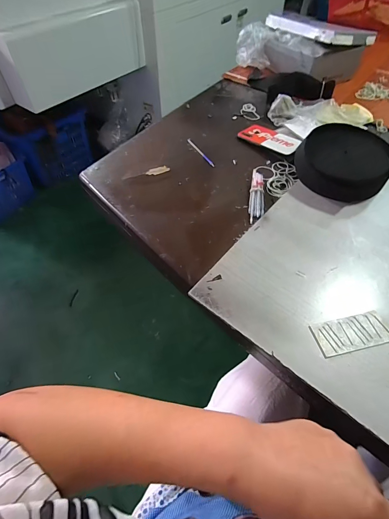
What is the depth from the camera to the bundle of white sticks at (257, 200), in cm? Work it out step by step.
Edge pixels: (254, 169), (254, 222)
Physical span across the view ≈ 11.2 cm
Span in pixels = 222 - 169 = 53 px
Focal length ≈ 280 px
Distance from the camera = focal length * physical span / span in pixels = 280 * 11.2 / 53 = 59.2 cm
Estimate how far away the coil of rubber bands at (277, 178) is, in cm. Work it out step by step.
Edge pixels: (261, 165), (279, 198)
Physical span across the view ≈ 8.2 cm
Span in pixels = sqrt((279 - 261)^2 + (198 - 165)^2) = 38 px
Distance from the camera = focal length * physical span / span in pixels = 280 * 8.2 / 38 = 60.4 cm
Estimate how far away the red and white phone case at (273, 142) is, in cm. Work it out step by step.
Edge pixels: (242, 130), (296, 149)
Physical span across the view ≈ 14.2 cm
Span in pixels = sqrt((296 - 242)^2 + (149 - 130)^2) = 57 px
Distance from the camera = focal length * physical span / span in pixels = 280 * 14.2 / 57 = 69.8 cm
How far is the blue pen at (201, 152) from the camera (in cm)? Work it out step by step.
Edge pixels: (187, 139), (214, 167)
Physical span across the view ≈ 9.5 cm
Span in pixels = sqrt((214 - 187)^2 + (167 - 139)^2) = 39 px
Distance from the camera = focal length * physical span / span in pixels = 280 * 9.5 / 39 = 68.2 cm
